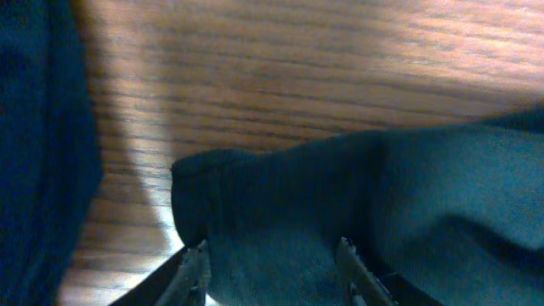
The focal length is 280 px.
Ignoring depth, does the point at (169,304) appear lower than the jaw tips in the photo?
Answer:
Yes.
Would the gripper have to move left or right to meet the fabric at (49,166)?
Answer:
Left.
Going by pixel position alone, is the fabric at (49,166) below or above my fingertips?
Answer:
Above.
